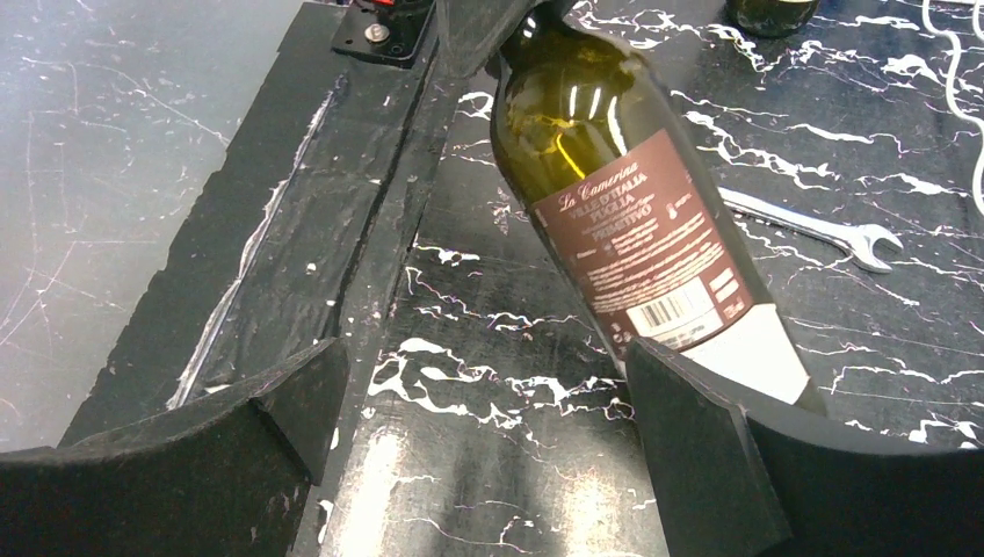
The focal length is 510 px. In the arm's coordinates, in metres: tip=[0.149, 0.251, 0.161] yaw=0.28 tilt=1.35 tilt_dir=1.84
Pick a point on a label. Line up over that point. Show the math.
Label: pixel (627, 223)
Going straight down, the gripper lands at: (477, 438)
Gap right in the image ≈ 0.052 m
Gap up in the image ≈ 0.051 m
Image right, in the arm's axes = (cos(yaw), sin(yaw)) = (cos(0.28), sin(0.28)) = (0.961, 0.276)
Image up, in the arm's axes = (-sin(yaw), cos(yaw)) = (-0.276, 0.961)
Move = gap right * image right + gap up * image up = 0.052 * (0.961, 0.276) + 0.051 * (-0.276, 0.961) = (0.036, 0.063) m
New position = tip + move = (0.149, 0.251) + (0.036, 0.063) = (0.185, 0.314) m
Length of the move = sqrt(0.036^2 + 0.063^2) = 0.073 m
Lined up already (within 0.02 m)? 0.073 >= 0.02, so no
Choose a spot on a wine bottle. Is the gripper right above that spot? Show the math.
Wine bottle: pixel (606, 174)
Going straight down, the gripper lands at: (477, 438)
Gap right in the image ≈ 0.044 m
Gap up in the image ≈ 0.064 m
Image right, in the arm's axes = (cos(yaw), sin(yaw)) = (cos(0.28), sin(0.28)) = (0.961, 0.276)
Image up, in the arm's axes = (-sin(yaw), cos(yaw)) = (-0.276, 0.961)
Move = gap right * image right + gap up * image up = 0.044 * (0.961, 0.276) + 0.064 * (-0.276, 0.961) = (0.025, 0.074) m
New position = tip + move = (0.149, 0.251) + (0.025, 0.074) = (0.174, 0.325) m
Length of the move = sqrt(0.025^2 + 0.074^2) = 0.078 m
Lined up (within 0.02 m)? 0.078 >= 0.02, so no
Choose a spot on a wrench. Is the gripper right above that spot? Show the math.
Wrench: pixel (855, 238)
Going straight down, the gripper lands at: (477, 438)
Gap right in the image ≈ 0.253 m
Gap up in the image ≈ 0.124 m
Image right, in the arm's axes = (cos(yaw), sin(yaw)) = (cos(0.28), sin(0.28)) = (0.961, 0.276)
Image up, in the arm's axes = (-sin(yaw), cos(yaw)) = (-0.276, 0.961)
Move = gap right * image right + gap up * image up = 0.253 * (0.961, 0.276) + 0.124 * (-0.276, 0.961) = (0.209, 0.189) m
New position = tip + move = (0.149, 0.251) + (0.209, 0.189) = (0.358, 0.440) m
Length of the move = sqrt(0.209^2 + 0.189^2) = 0.282 m
Lined up (within 0.02 m)? 0.282 >= 0.02, so no
